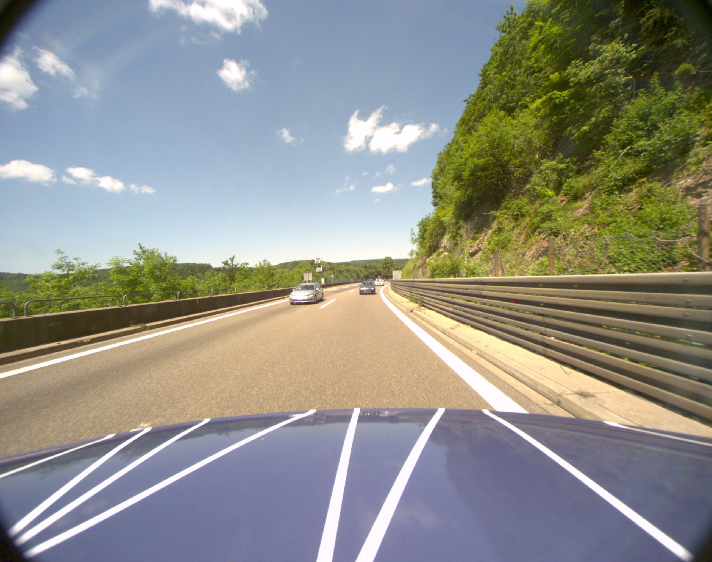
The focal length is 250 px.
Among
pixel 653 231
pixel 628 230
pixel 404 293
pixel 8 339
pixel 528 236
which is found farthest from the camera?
pixel 404 293

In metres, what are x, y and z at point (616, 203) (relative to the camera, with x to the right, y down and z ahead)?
(7.94, -2.46, 7.65)

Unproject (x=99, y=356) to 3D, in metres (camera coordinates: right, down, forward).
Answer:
(-6.32, 1.77, 6.13)

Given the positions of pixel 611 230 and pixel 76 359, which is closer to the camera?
pixel 76 359

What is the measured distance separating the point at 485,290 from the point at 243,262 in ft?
146

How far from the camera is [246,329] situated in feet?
29.5

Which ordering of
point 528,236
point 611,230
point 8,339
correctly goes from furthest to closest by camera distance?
point 528,236, point 611,230, point 8,339

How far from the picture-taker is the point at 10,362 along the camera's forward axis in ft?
17.4

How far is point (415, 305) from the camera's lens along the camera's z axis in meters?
13.9

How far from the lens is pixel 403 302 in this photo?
16.0 m

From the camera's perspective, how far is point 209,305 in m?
13.0

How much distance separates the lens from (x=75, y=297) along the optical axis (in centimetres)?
1321

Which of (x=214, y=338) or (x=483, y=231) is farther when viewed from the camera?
(x=483, y=231)

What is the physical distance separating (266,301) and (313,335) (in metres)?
12.7

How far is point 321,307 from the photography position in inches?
606

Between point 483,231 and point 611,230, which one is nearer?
point 611,230

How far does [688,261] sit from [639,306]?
331cm

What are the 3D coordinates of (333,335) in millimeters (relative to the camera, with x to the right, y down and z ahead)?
(-729, 1580, 7688)

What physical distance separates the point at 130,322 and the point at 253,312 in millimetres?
5855

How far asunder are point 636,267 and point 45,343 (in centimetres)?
1363

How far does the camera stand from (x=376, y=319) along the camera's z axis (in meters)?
10.2

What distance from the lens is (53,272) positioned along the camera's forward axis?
13.0 m

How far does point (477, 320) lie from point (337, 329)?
4.35 meters
